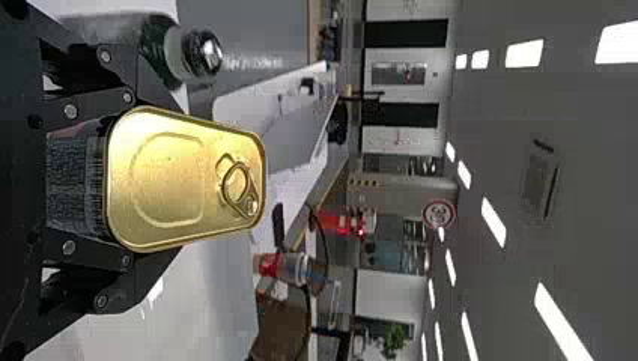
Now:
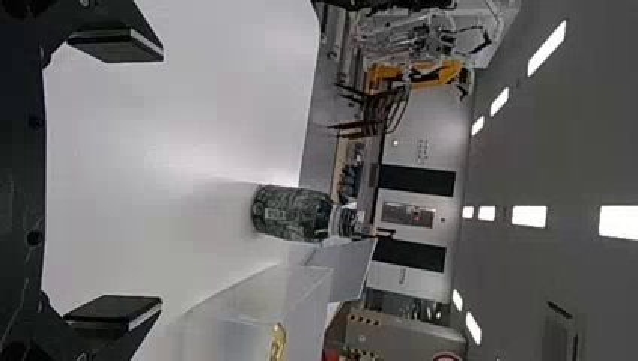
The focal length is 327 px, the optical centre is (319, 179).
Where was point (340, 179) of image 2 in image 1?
[318, 43]
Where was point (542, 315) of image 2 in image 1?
[527, 152]
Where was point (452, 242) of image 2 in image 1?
[444, 97]
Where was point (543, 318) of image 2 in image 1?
[528, 155]
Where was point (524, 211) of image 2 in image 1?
[519, 50]
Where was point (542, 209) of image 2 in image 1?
[538, 45]
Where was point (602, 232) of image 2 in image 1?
[599, 60]
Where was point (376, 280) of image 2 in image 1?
[372, 144]
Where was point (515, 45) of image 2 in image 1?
out of view
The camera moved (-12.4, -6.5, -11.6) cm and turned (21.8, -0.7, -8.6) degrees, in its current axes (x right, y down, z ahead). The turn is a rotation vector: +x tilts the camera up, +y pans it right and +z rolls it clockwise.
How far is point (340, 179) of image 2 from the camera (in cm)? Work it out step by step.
In image 1: (318, 43)
Lens distortion: small
Corrected for the turn = (318, 43) rotated by (-21.8, 0.7, 8.6) degrees = (332, 176)
Shift in x = 332 - 340 = -8 px, too small to triangulate
Depth by eye ≈ 499.6 cm
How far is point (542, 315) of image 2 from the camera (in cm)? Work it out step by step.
In image 1: (527, 152)
Lens distortion: small
Corrected for the turn = (527, 152) rotated by (-21.8, 0.7, 8.6) degrees = (538, 314)
Shift in x = 538 - 542 = -4 px, too small to triangulate
Depth by eye ≈ 380.7 cm
